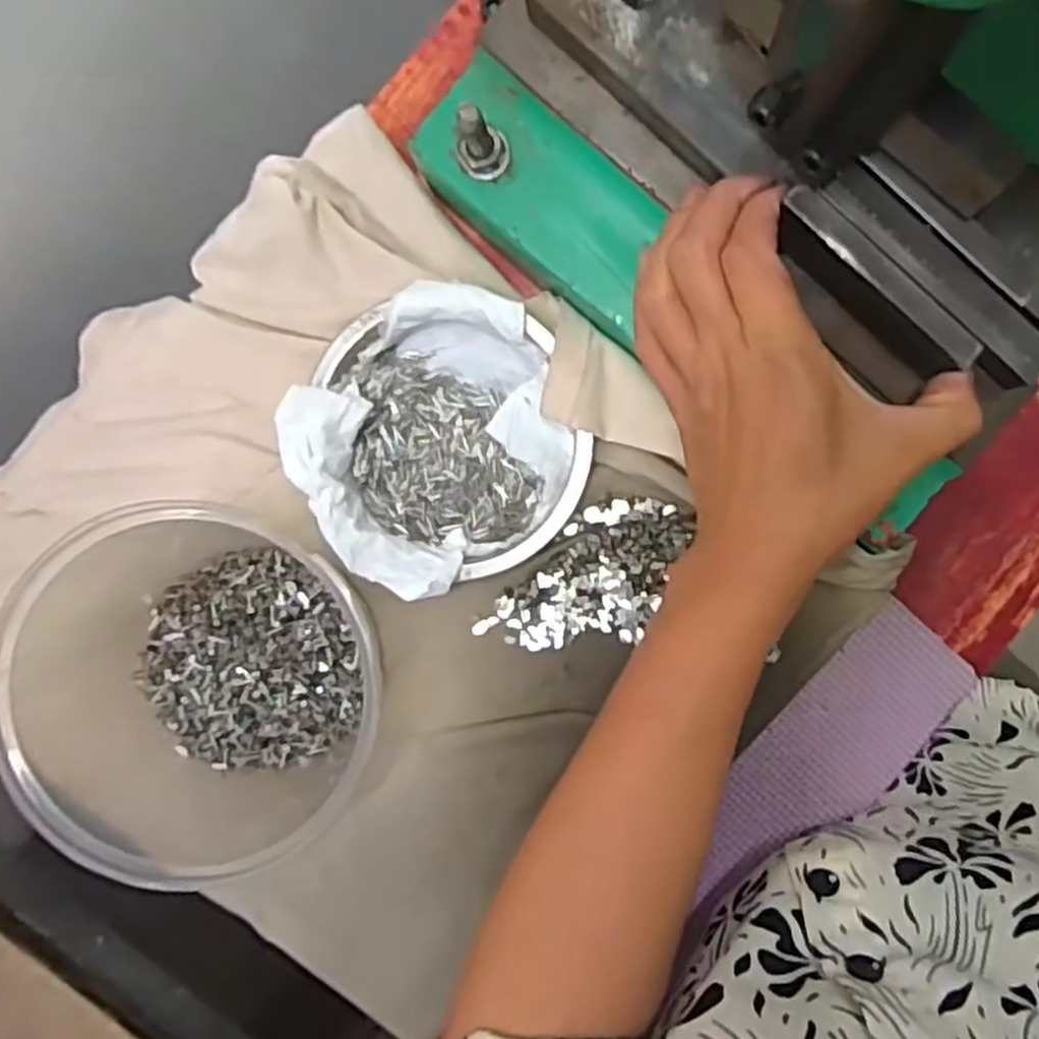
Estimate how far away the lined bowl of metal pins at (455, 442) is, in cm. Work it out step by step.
Endpoints: (298, 489), (552, 335)
Physical size ≈ 13.2 cm
Apparent size = √((552 − 298)² + (489 − 335)²) = 297 px
Focal length ≈ 800 px
Depth = focal length × physical size / apparent size = 800 × 13.2 / 297 = 35.6 cm
